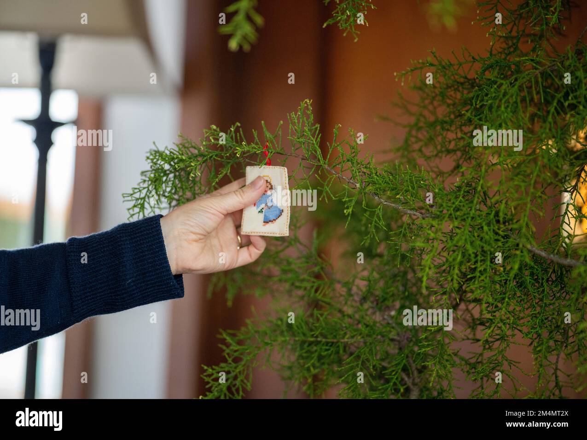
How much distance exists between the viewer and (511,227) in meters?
0.42

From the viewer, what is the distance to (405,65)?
1.14 m

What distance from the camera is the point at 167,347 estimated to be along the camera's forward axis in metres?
1.33

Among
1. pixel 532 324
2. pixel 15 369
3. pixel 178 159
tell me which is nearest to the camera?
pixel 532 324

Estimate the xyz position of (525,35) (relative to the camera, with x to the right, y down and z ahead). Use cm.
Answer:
(25, -20, 51)

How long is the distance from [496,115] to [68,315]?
1.80 ft

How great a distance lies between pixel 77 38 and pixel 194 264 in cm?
92

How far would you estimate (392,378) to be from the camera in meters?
0.62

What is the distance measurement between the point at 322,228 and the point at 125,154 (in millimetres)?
634

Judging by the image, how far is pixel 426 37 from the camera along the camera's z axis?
1114 millimetres

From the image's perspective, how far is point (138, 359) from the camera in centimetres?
132

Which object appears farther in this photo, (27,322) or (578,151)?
(27,322)

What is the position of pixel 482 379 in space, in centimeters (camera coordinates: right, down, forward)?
(20, 17, 51)

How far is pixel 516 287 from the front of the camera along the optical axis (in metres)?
0.46

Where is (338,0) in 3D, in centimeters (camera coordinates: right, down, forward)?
(5, -22, 49)

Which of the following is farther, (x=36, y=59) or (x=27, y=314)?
(x=36, y=59)

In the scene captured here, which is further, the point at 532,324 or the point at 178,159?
the point at 178,159

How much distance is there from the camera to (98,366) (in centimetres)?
129

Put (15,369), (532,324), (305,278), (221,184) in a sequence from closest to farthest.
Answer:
(532,324)
(305,278)
(221,184)
(15,369)

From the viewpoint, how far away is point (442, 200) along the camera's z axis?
45 centimetres

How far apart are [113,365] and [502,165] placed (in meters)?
1.21

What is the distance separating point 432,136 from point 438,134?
15 millimetres

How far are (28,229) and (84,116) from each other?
0.33 meters
